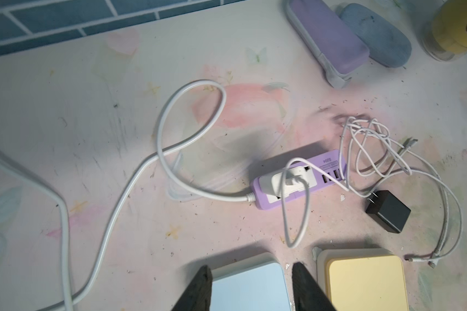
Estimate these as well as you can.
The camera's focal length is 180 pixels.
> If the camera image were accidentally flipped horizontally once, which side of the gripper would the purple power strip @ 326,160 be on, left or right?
left
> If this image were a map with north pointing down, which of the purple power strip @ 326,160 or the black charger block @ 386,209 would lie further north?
the black charger block
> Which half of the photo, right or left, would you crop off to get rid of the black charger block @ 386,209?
right
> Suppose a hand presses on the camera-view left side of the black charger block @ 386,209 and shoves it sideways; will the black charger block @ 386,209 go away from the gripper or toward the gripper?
away from the gripper
